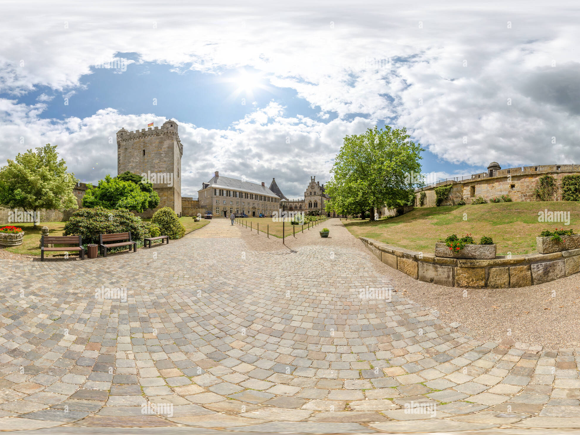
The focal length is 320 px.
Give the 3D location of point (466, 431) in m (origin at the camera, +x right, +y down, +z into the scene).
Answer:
(1.73, 2.09, 3.16)

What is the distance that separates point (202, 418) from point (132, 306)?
12.2 feet

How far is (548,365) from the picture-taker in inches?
181

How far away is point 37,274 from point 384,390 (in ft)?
30.7

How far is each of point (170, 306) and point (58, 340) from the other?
1.92 metres

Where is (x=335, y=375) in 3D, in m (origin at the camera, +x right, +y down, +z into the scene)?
(0.61, 2.14, 4.35)

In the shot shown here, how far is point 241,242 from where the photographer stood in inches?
700

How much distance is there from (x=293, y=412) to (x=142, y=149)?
50.5 m

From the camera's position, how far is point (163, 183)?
149 ft

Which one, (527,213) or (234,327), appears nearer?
(234,327)

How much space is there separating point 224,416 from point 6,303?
18.9 feet

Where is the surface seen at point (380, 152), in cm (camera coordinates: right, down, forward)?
(872, -623, 3102)

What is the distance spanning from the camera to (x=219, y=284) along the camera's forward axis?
8.13 metres

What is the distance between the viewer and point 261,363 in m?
4.61

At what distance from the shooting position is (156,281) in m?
8.39

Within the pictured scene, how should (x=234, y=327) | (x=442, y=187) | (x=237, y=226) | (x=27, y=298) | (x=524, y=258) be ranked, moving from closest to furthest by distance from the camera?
1. (x=234, y=327)
2. (x=27, y=298)
3. (x=524, y=258)
4. (x=237, y=226)
5. (x=442, y=187)

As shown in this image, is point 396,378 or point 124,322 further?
point 124,322

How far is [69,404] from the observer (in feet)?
12.2

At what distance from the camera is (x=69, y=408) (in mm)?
3649

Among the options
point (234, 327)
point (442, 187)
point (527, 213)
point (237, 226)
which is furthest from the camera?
point (442, 187)

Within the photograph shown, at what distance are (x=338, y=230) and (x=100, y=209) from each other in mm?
16475

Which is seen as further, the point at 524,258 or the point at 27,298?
the point at 524,258

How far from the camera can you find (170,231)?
63.7ft
